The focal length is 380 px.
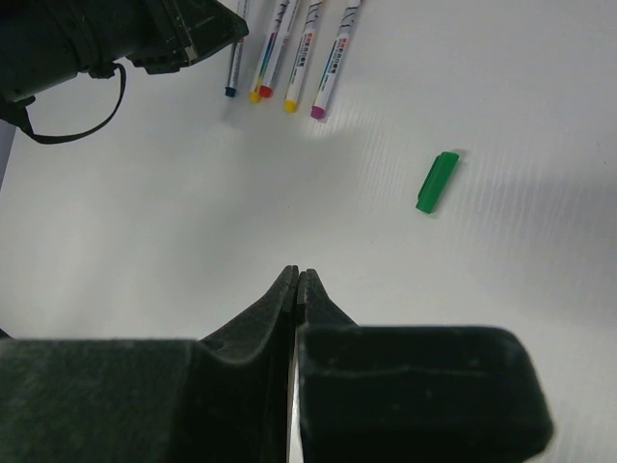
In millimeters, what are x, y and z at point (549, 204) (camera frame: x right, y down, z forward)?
(135, -14, 218)

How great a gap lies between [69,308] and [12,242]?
0.653 ft

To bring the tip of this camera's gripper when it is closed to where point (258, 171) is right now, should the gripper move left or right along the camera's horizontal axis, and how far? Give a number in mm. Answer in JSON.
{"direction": "left", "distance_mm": 47}

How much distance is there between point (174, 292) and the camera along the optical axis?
36.6 centimetres

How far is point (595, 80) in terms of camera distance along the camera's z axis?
0.215 meters

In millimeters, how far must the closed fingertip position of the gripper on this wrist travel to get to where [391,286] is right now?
124

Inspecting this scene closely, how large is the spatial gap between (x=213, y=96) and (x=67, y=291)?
0.996 feet

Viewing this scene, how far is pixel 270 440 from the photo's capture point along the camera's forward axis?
69mm

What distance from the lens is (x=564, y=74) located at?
0.732 ft

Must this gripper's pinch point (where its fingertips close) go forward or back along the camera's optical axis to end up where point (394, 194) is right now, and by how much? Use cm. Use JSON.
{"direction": "forward", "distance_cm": 11.7}

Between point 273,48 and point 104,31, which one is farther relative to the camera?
point 273,48

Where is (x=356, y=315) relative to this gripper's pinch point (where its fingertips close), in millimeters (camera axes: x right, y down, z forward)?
(32, 45, 119)

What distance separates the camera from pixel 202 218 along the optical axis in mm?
360

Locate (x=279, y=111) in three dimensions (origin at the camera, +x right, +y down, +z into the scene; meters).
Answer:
(-0.032, -0.102, 0.331)

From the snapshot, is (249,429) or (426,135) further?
(426,135)

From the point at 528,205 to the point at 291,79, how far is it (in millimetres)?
206

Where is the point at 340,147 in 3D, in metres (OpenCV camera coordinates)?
(0.019, -0.063, 0.294)

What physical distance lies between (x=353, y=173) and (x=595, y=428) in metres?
0.207

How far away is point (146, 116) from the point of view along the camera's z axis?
429mm

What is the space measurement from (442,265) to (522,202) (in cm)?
6.1

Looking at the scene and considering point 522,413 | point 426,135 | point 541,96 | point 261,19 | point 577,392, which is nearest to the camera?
point 522,413

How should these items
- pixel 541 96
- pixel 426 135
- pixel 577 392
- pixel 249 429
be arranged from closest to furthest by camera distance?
pixel 249 429, pixel 577 392, pixel 541 96, pixel 426 135

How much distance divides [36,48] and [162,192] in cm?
18.9

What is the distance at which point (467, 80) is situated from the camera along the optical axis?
0.252m

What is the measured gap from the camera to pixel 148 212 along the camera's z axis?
0.402 meters

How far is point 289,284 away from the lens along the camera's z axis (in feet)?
0.394

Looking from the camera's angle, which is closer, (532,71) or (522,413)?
(522,413)
